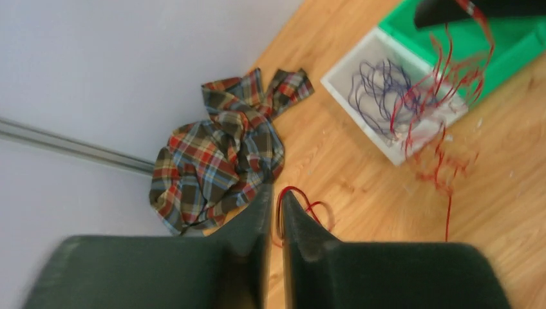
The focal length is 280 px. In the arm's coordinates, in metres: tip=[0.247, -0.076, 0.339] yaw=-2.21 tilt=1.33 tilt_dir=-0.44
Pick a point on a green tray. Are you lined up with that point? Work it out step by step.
Green tray: at (518, 32)
Spot straight below the gripper: (417, 242)
Offset right in the image ≈ 0.171 m
Offset up in the image ≈ 0.259 m
Image right, in the arm's axes = (cos(yaw), sin(yaw)) = (cos(-2.21), sin(-2.21)) = (-0.597, -0.803)
Image up, in the arm's axes = (-sin(yaw), cos(yaw)) = (0.803, -0.597)
Move = offset right × image right + offset up × image up = 0.171 × (-0.597, -0.803) + 0.259 × (0.803, -0.597) = (0.106, -0.292) m
New position = tip + move = (0.247, -0.076) + (0.106, -0.292) = (0.353, -0.368) m
Length of the move = √(0.106² + (-0.292)²) = 0.311 m
Lined up (within 0.02 m)? 0.311 ≥ 0.02, so no
